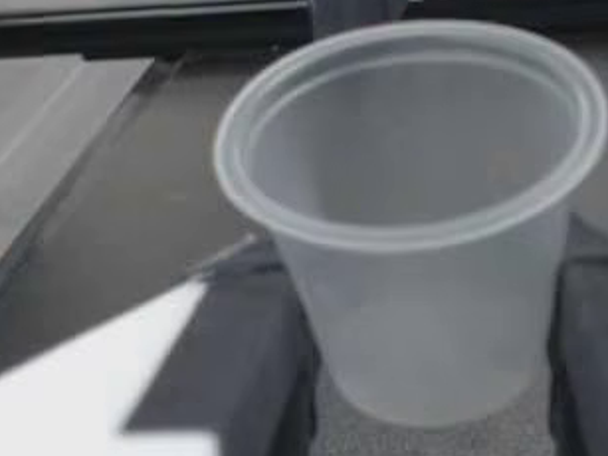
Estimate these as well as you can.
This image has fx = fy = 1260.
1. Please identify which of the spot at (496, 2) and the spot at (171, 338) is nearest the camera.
the spot at (171, 338)
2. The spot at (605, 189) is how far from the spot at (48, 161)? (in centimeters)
192.3 cm
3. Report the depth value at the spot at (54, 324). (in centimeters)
45.5 cm
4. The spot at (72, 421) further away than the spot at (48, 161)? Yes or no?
no
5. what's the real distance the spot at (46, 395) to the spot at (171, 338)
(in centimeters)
1.2 cm
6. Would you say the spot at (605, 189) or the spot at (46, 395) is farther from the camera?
the spot at (605, 189)
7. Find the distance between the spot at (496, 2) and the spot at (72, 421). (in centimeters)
54.2 cm
